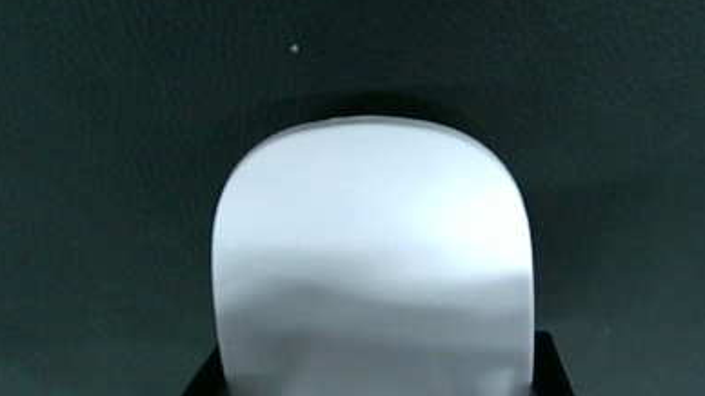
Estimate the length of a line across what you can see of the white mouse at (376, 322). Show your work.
Real span ≈ 5.8 cm
Opposite edges: (217, 328), (533, 318)
Span in pixels = √((533 - 217)² + (328 - 318)²) = 316 px
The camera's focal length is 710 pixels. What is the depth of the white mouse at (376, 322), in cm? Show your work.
Depth = focal length · real span / span in pixels = 710 · 5.8 / 316 = 13.0 cm
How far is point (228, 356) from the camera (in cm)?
13.2
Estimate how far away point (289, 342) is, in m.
0.130
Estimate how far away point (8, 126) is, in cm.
13.6
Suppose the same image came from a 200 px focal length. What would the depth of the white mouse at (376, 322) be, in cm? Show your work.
Depth = focal length · real span / span in pixels = 200 · 5.8 / 316 = 3.7 cm
